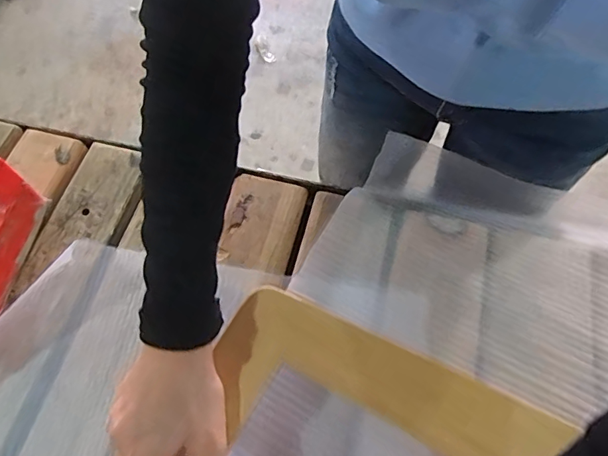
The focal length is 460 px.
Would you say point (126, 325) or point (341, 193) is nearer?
point (126, 325)

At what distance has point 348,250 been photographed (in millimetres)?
506

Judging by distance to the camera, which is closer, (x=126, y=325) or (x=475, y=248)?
(x=126, y=325)

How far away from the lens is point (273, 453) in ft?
1.347

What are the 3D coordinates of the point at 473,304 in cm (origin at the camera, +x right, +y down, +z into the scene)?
(17.0, 7.8, 48.9)

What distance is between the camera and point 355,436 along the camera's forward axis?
42.4 centimetres

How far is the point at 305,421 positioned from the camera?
427 mm

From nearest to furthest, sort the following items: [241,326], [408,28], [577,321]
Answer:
[241,326]
[408,28]
[577,321]

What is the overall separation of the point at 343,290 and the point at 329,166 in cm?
26.4

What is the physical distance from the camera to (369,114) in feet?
1.931

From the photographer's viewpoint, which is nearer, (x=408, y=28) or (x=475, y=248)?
(x=408, y=28)

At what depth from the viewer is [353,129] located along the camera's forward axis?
0.614 m

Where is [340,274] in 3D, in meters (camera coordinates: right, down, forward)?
(0.037, 0.049, 0.494)

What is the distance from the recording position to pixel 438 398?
357 millimetres

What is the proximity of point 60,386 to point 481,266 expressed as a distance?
0.451m

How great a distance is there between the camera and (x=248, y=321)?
1.235 feet

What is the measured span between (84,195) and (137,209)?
0.071 meters

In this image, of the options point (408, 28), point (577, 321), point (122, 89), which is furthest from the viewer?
point (122, 89)

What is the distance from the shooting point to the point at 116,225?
523 millimetres

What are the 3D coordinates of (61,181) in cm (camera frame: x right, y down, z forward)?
(-30.6, -5.8, 54.9)

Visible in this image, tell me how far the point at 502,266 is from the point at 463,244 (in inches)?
1.71

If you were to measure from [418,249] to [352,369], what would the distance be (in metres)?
0.190

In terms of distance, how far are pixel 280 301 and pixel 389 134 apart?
30.3 cm
